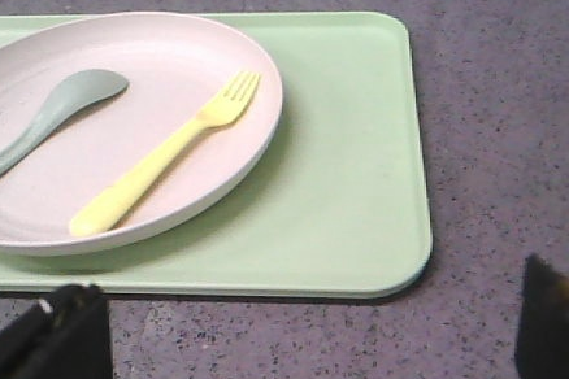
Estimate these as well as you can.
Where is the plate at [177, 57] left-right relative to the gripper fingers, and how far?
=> 9.1 cm left or so.
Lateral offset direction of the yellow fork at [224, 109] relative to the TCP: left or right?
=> Should be left.
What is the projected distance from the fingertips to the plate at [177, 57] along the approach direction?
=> About 35.5 cm, forward only.
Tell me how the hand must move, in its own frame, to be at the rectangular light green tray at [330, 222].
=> The gripper should go 1.4 cm right, 8.7 cm down and 21.1 cm forward.
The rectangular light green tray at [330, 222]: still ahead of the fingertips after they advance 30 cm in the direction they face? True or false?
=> false
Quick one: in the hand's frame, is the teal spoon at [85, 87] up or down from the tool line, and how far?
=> The TCP, moving up or down in the gripper frame to center on the teal spoon at [85, 87], needs to go 3.9 cm down.
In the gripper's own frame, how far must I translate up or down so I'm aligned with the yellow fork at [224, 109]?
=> For the arm to point straight at the yellow fork at [224, 109], its up/down shift in the end effector's frame is 5.0 cm down.
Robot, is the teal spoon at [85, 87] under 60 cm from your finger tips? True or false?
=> true
